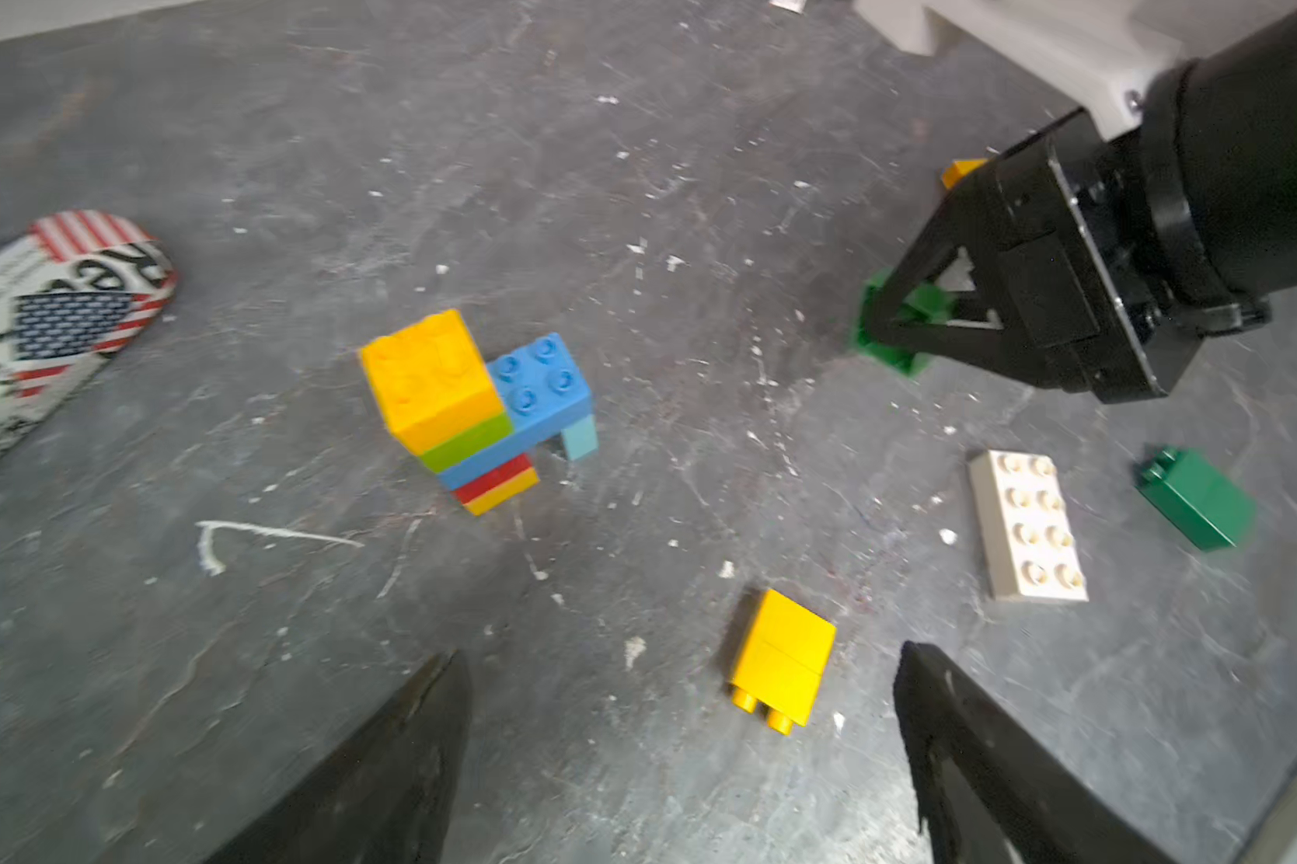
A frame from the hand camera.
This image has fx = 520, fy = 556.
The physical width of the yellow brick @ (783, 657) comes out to 34 millimetres.
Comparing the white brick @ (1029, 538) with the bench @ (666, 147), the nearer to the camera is the white brick.
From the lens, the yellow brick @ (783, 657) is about 212 millimetres away.
